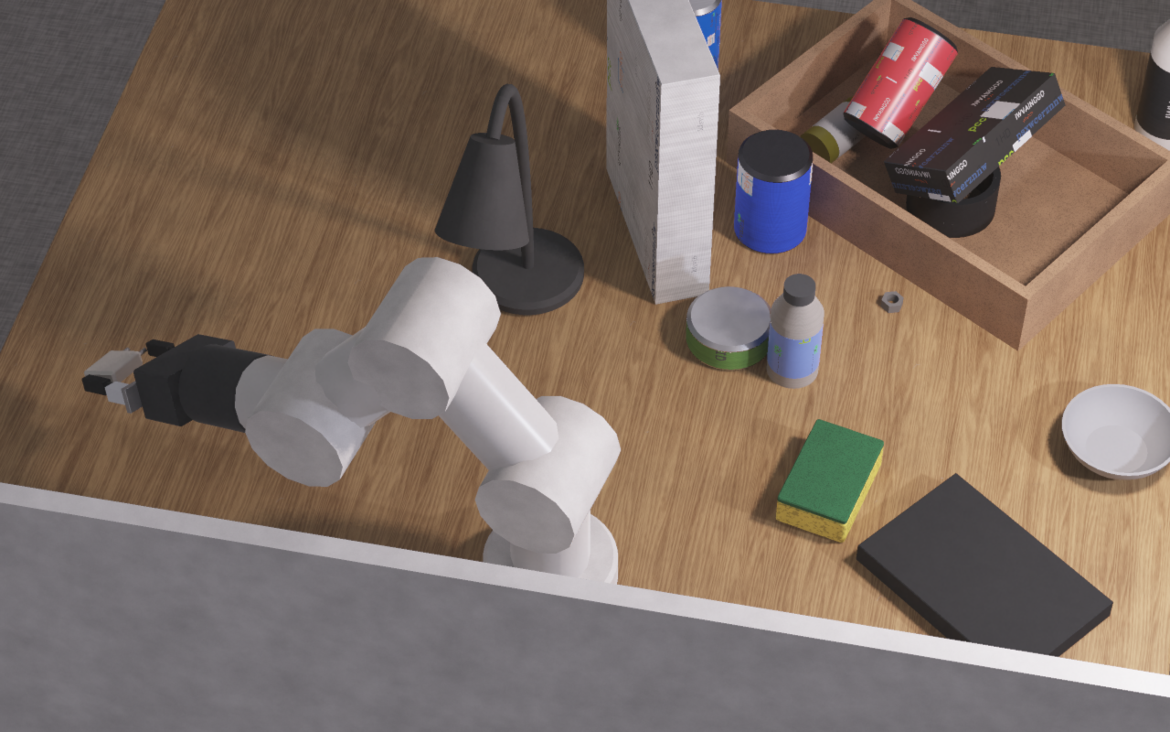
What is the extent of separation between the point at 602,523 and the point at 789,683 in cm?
29.5

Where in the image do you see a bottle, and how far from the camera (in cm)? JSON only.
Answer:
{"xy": [795, 334], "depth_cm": 237.1}

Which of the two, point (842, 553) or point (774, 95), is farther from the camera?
point (774, 95)

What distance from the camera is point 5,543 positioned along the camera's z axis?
84.31 inches

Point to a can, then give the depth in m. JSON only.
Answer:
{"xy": [728, 328], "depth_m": 2.435}

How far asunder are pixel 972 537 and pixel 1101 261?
37.5 centimetres

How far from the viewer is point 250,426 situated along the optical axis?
83.95 inches

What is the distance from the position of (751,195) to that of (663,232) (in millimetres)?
117

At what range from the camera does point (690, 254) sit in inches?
96.81

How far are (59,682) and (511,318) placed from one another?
56.0 cm

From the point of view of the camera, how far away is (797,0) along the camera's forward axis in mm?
4057

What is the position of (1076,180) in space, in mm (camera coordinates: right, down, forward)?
(509, -192, 2609)

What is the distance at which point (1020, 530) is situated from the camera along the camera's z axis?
229.1 cm

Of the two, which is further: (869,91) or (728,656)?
(869,91)

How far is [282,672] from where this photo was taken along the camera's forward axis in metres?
2.207

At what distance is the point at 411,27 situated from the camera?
277.0 cm

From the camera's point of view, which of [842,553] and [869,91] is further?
[869,91]

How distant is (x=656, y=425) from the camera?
2402 mm

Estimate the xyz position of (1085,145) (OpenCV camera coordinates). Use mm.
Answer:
(517, -228, 2600)
